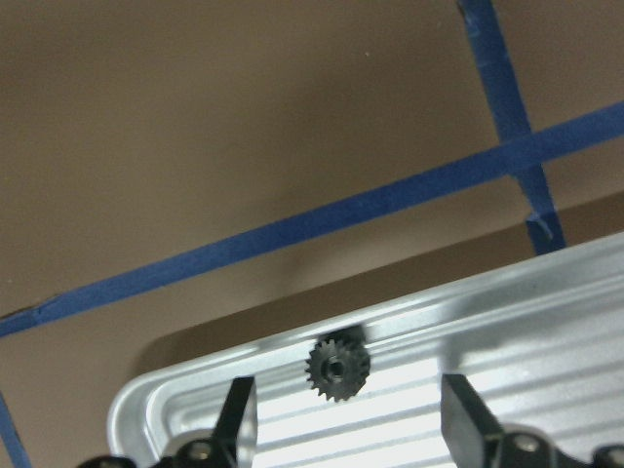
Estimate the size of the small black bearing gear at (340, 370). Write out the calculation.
Actual size ≈ 2.1 cm
Edge pixels: (308, 366), (368, 374)
Apparent size = √((368 - 308)² + (374 - 366)²) = 61 px
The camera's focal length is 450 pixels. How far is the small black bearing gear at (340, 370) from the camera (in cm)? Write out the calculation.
Distance from the camera = focal length × actual size / apparent size = 450 × 2.1 / 61 = 15.5 cm
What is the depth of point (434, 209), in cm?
15.3
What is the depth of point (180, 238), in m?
0.174
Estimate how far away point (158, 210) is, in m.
0.175
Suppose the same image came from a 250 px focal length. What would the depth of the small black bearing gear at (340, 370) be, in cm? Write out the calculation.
Distance from the camera = focal length × actual size / apparent size = 250 × 2.1 / 61 = 8.6 cm
